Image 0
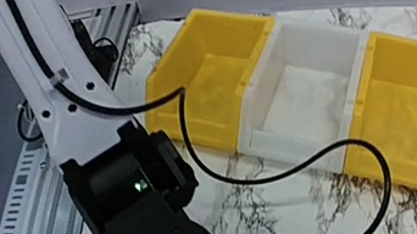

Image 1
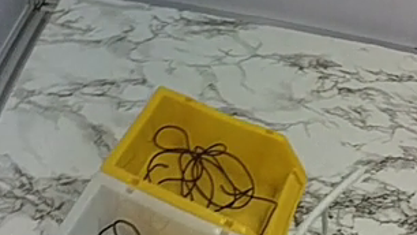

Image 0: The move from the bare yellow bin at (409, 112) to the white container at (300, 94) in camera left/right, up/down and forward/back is 139 mm left, 25 mm up and 30 mm forward.
